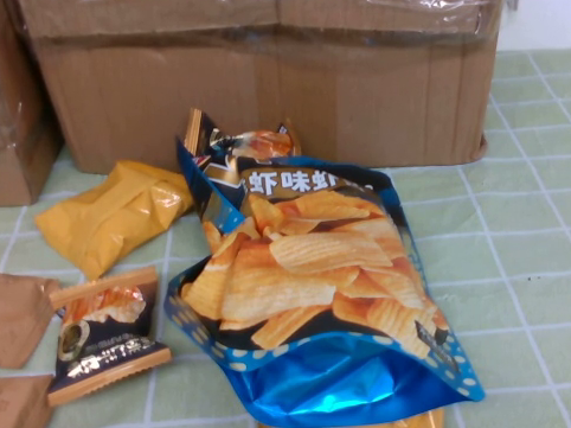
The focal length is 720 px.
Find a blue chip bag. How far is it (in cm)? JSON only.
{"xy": [309, 305], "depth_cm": 28.9}
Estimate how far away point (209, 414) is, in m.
0.342
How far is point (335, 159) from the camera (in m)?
0.490
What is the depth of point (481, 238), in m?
0.439
